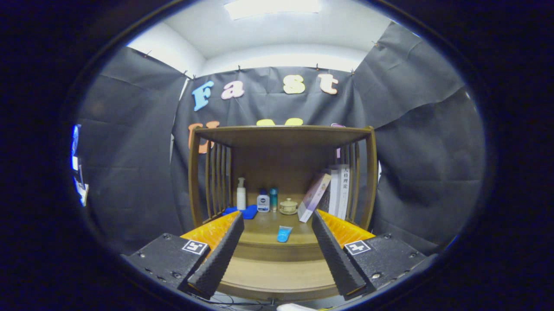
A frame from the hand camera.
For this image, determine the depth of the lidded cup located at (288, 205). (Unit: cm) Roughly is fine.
59 cm
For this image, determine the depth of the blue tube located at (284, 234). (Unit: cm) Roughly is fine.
37 cm
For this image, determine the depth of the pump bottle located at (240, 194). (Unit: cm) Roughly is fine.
63 cm
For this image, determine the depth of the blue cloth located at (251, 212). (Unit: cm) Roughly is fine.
58 cm
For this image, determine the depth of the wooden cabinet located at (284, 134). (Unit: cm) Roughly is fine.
41 cm
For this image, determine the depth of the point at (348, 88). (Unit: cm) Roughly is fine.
110 cm
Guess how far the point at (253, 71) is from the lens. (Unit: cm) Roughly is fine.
117 cm
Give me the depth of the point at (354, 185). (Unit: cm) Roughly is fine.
47 cm
